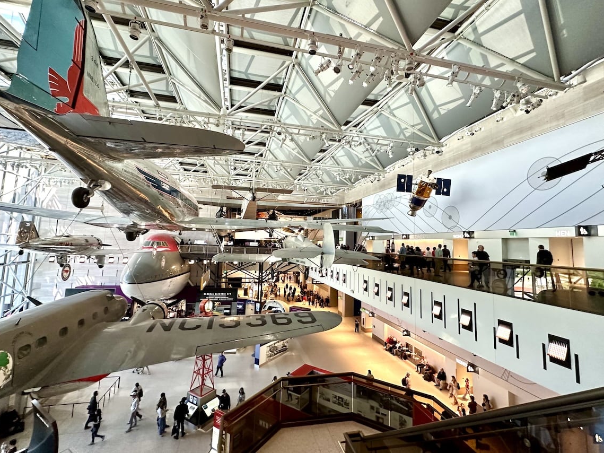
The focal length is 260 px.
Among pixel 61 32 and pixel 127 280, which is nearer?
pixel 61 32

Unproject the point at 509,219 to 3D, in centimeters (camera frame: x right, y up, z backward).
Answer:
(761, 25, -972)

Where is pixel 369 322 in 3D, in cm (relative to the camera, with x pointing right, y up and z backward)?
(506, -717, -1967)

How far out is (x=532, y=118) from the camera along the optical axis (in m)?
9.06

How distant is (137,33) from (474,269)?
9516 millimetres

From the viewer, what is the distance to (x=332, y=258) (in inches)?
376

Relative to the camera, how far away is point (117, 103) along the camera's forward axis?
902cm

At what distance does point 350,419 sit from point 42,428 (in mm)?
6006

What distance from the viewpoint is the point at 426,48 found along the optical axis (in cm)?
541

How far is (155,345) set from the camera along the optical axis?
15.1 ft

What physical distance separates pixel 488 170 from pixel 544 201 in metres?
2.56

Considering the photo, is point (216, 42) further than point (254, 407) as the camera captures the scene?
Yes

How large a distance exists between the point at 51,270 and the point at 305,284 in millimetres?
22188

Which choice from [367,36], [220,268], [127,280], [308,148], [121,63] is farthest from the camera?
[220,268]

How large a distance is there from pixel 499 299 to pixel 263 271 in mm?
16317

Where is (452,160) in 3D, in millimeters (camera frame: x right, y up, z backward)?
(7154, 3167, -12588)

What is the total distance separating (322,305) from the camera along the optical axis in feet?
82.3

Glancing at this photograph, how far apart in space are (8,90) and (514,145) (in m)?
13.0

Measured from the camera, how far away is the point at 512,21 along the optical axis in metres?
6.73

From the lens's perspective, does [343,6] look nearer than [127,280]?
Yes

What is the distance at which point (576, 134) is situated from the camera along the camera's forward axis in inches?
309

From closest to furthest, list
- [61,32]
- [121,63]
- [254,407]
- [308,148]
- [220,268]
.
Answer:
1. [61,32]
2. [254,407]
3. [121,63]
4. [308,148]
5. [220,268]

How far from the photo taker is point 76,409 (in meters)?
8.89
